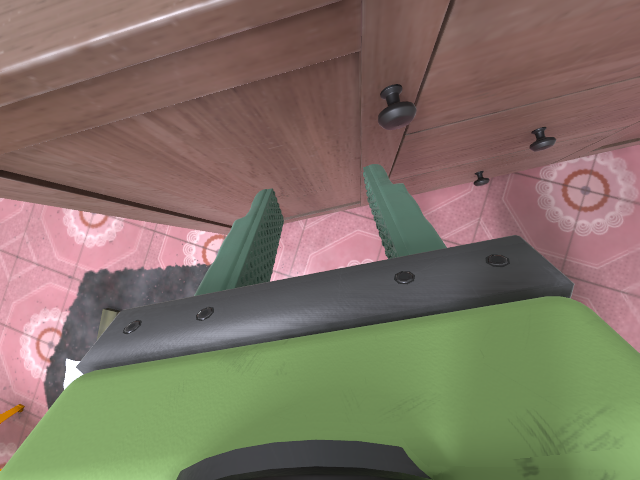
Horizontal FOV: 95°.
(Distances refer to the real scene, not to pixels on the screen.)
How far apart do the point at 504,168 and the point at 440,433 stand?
0.83 m

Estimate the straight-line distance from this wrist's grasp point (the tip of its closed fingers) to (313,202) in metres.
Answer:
0.52

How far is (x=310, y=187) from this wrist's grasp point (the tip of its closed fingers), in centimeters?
38.7

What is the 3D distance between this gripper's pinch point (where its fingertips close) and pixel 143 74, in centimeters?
13.8

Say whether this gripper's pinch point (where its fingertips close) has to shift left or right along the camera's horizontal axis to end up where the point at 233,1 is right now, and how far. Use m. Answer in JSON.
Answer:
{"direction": "left", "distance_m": 0.042}

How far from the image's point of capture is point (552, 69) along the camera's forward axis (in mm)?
285

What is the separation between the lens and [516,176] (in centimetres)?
86.3

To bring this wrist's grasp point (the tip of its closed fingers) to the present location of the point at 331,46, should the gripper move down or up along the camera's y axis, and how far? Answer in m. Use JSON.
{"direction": "up", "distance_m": 0.101}

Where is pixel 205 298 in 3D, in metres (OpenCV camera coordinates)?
(-0.031, 0.016, 0.080)

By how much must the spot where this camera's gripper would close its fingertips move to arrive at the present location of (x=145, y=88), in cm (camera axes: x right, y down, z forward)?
(-12.0, -7.5, 1.7)

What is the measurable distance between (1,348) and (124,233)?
0.64 meters

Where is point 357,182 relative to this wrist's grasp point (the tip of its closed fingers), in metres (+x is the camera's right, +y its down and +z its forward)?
(0.075, -0.089, 0.413)

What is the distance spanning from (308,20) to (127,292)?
111.2 centimetres

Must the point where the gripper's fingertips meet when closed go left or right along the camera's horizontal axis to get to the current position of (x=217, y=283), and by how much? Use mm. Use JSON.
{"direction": "left", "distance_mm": 37}

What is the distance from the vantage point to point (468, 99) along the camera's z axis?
312 millimetres

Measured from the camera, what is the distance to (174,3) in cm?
13.9

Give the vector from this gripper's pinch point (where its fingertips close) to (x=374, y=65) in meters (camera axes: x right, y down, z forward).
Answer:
(0.041, -0.106, 0.041)

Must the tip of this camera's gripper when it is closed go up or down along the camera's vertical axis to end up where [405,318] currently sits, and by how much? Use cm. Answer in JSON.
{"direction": "down", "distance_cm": 4.4}

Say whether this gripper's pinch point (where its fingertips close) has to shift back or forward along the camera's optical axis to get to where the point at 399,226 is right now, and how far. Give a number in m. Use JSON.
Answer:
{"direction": "back", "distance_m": 0.076}

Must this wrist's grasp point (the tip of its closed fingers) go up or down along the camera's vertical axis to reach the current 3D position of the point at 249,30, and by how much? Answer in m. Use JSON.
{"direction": "up", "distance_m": 0.094}
